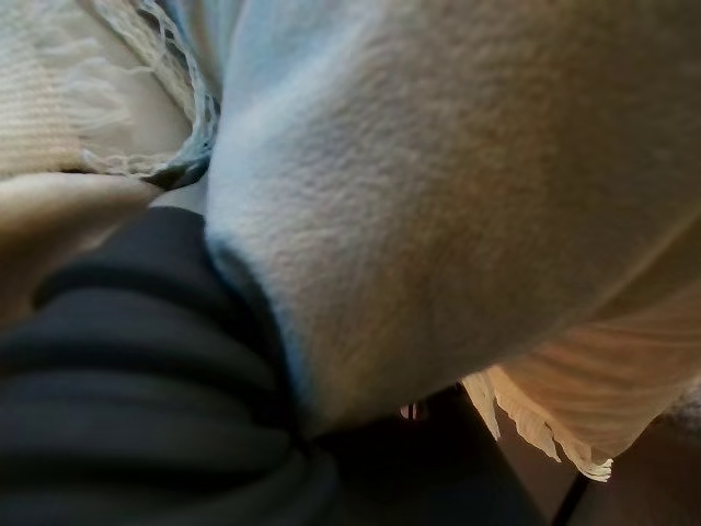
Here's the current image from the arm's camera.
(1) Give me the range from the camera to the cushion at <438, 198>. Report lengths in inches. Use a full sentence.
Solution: The z-distance from the camera to the cushion at <438, 198> is 2.2 in.
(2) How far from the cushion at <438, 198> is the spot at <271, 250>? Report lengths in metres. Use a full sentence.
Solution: The 3D distance between the spot at <271, 250> and the cushion at <438, 198> comes to 0.029 m.
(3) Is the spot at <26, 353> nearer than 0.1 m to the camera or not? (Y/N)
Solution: Y
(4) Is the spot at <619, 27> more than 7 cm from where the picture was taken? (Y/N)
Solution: N
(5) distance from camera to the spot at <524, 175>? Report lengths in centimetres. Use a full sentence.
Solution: Seen from the camera, the spot at <524, 175> lies at a depth of 5.5 cm.
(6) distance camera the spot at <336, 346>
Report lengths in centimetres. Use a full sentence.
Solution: Looking through the camera, the spot at <336, 346> is about 6.1 cm away.
